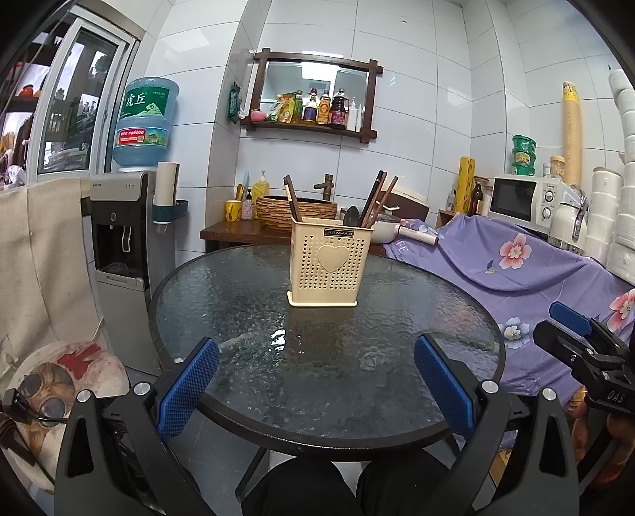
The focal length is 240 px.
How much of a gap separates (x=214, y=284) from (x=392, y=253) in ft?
2.481

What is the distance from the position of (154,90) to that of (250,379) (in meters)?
1.044

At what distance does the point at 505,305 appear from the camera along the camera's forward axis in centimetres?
66.9

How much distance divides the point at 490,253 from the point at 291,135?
1208mm

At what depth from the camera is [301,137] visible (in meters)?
1.262

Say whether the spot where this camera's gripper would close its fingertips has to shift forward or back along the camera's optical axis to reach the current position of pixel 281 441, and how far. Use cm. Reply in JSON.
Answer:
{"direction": "forward", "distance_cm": 5.3}

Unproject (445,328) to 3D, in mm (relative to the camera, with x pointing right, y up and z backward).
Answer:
(250, -120, -419)

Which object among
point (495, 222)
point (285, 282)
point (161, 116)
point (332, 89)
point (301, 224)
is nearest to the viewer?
point (301, 224)

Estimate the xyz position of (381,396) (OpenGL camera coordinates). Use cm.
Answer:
(7.7, -15.4, -25.4)

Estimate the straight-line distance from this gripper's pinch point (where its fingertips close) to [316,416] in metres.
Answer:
0.151

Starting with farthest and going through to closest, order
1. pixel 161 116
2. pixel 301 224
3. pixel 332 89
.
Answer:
pixel 332 89
pixel 161 116
pixel 301 224

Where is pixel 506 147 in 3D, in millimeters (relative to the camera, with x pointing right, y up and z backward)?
(1068, 673, -938)

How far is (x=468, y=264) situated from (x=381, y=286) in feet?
1.870

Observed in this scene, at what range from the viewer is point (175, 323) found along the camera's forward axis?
1.099 ft

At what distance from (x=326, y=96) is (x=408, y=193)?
715mm

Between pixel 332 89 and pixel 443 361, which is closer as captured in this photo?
pixel 443 361

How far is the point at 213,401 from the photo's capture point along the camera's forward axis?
0.213 meters

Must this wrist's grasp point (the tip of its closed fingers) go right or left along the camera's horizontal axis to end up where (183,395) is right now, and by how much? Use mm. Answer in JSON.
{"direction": "left", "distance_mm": 50}

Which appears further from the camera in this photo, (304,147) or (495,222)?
(304,147)

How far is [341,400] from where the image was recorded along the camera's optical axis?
0.246 meters

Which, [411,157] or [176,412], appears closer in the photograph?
[176,412]

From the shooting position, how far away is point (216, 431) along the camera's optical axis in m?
0.765

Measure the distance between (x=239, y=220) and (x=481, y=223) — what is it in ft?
4.107

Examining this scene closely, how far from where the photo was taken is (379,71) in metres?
1.089

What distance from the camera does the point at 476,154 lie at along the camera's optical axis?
1225mm

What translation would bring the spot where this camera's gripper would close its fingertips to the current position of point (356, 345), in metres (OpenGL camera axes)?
(0.060, -0.084, -0.221)

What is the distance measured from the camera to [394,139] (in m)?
1.277
